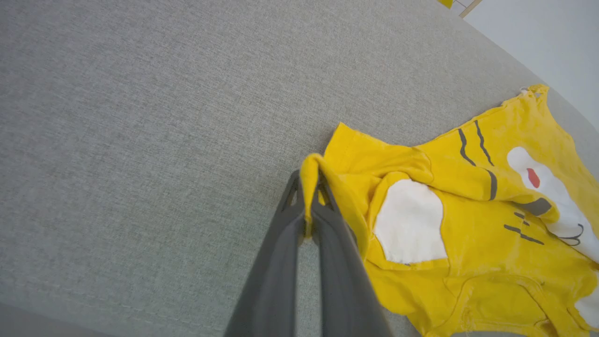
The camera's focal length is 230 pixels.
**Question:** Tell me the distance from the viewpoint to the surface at x=281, y=170. A rough figure will do.
**Answer:** 0.16 meters

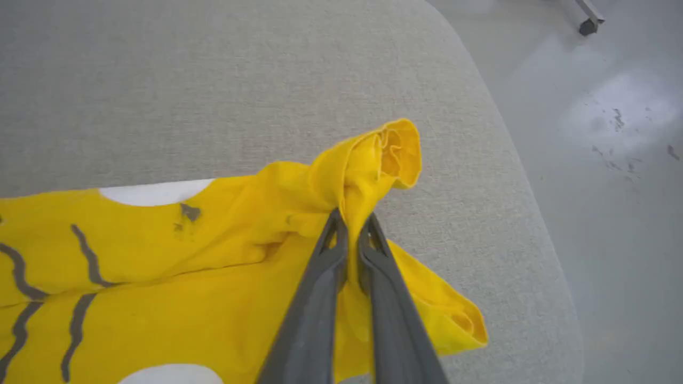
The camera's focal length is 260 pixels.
**Question:** Tell me the distance from the viewpoint to the surface at x=122, y=283. A rough figure will do.
**Answer:** 0.15 meters

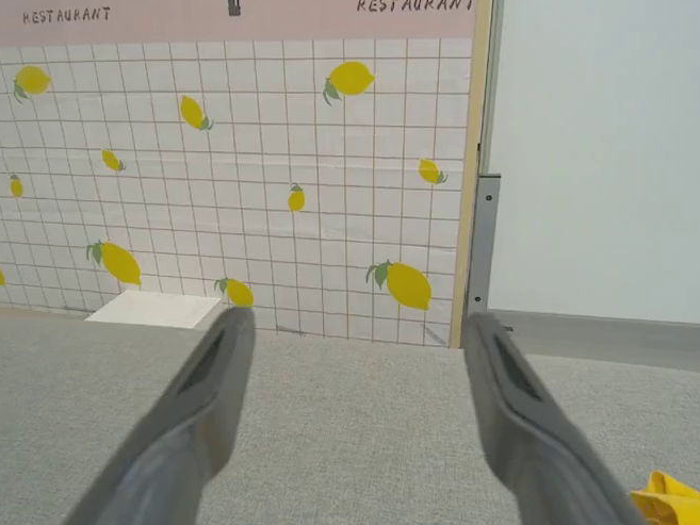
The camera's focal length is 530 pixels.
**Question:** Tell me the distance from the viewpoint to the surface at x=96, y=428. A rough figure will do.
**Answer:** 0.35 meters

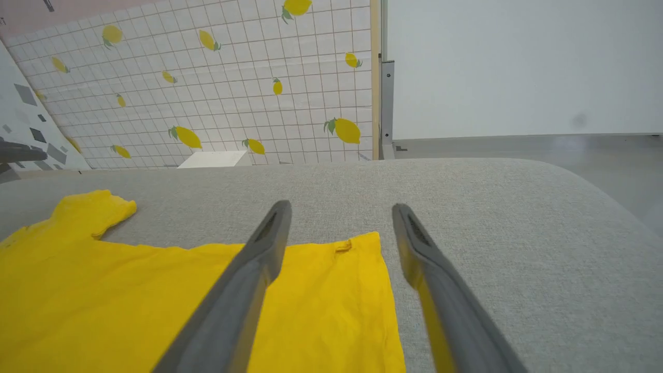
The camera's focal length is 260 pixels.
**Question:** Tell me the distance from the viewpoint to the surface at x=379, y=24. A rough figure will do.
**Answer:** 0.67 meters

